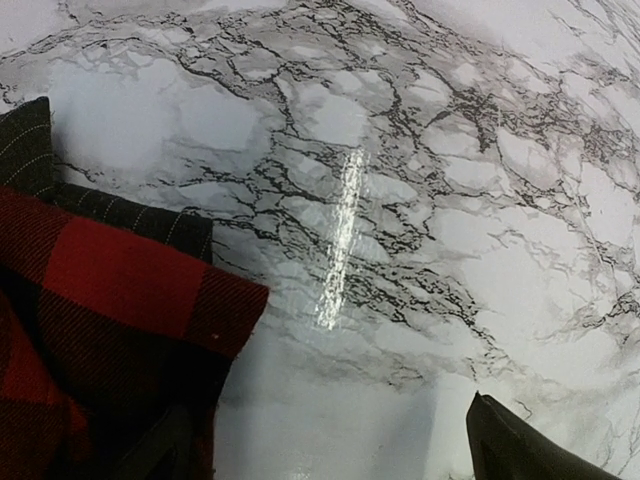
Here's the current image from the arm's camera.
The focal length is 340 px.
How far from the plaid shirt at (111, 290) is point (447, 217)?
The distance is about 11.4 cm.

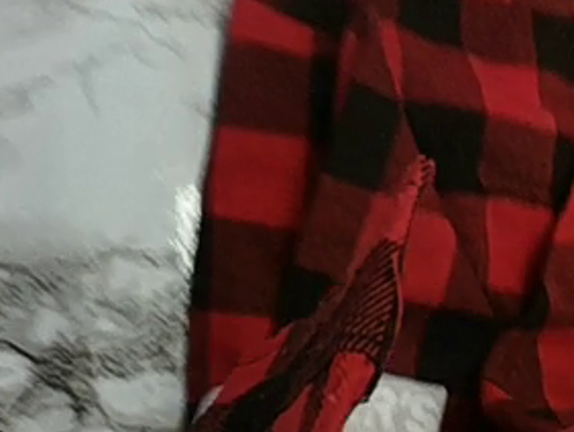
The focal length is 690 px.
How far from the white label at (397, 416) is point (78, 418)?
The distance is about 12.7 cm.

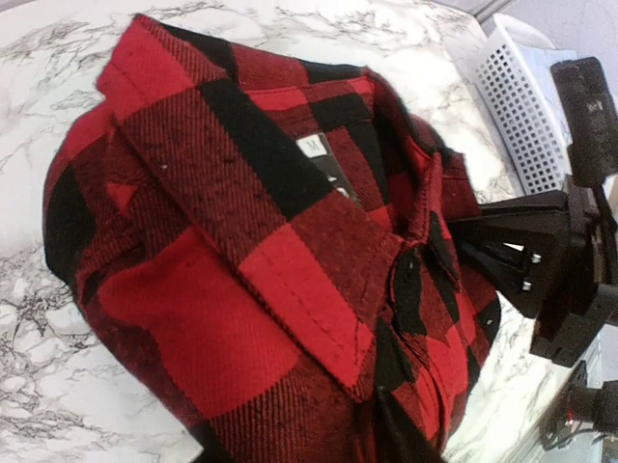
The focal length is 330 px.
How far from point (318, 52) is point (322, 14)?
The distance is about 7.0 cm.

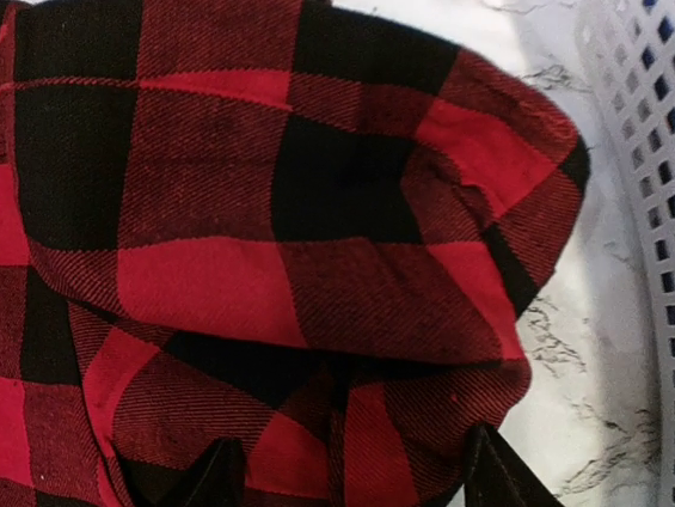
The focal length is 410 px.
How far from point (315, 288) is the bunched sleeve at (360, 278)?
The distance is about 0.9 cm.

